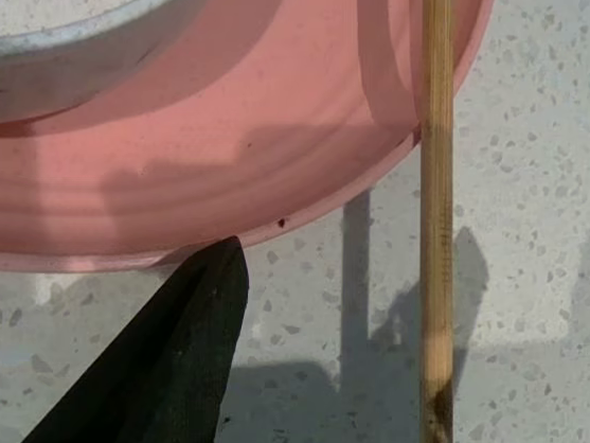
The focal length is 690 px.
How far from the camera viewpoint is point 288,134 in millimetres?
182

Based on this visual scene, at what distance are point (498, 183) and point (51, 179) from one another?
0.117 meters

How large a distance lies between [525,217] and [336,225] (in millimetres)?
60

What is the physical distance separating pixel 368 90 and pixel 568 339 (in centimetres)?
9.3

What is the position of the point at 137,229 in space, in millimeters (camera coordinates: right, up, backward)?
(-34, -2, -164)

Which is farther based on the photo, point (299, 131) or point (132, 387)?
point (299, 131)

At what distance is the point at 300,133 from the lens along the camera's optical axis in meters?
0.183

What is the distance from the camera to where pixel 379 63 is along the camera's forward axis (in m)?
0.193

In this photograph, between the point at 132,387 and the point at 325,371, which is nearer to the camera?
the point at 132,387

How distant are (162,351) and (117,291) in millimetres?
69

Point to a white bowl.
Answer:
[29,61]

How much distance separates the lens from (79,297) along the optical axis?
164 mm

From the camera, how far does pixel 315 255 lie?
0.182 m

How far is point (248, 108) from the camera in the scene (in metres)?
0.181

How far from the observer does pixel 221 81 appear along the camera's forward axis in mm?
181

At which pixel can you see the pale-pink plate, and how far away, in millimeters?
(189, 167), 173 millimeters

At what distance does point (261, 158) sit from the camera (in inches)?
7.00

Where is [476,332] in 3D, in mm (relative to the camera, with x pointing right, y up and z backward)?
(50, -31, -187)
